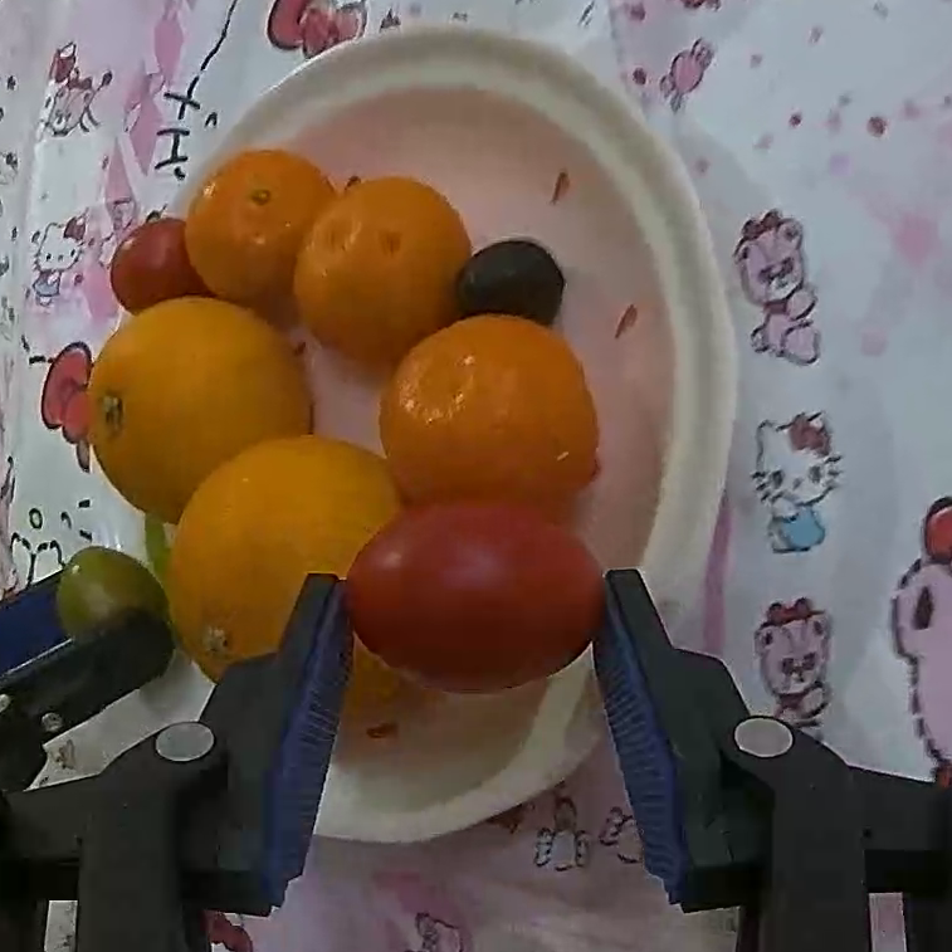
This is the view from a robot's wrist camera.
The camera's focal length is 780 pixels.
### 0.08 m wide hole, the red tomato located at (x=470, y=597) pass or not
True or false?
True

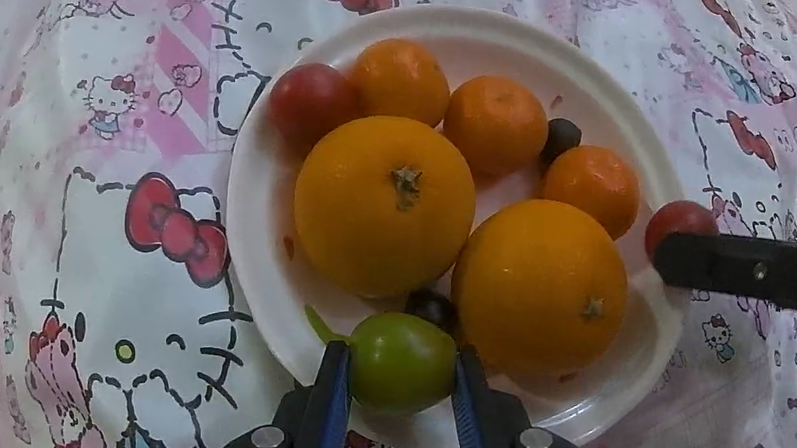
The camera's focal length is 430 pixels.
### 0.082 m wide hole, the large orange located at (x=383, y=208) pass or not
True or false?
True

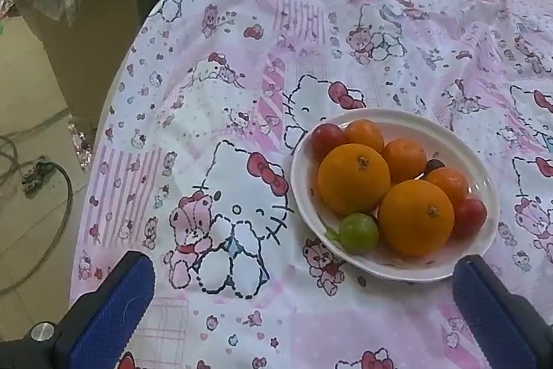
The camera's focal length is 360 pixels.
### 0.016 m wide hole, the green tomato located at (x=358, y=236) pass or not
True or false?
False

